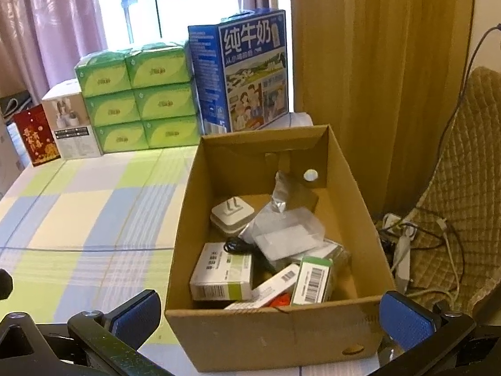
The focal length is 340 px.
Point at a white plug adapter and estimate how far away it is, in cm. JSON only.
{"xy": [232, 216], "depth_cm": 52.1}
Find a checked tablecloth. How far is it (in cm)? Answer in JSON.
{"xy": [69, 225], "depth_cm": 57.6}
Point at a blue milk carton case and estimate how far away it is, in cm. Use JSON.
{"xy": [240, 73], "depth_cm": 66.3}
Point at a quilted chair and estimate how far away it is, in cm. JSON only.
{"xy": [495, 180], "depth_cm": 63.7}
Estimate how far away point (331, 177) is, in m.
0.548
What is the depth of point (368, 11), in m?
0.682
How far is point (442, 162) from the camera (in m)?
0.849
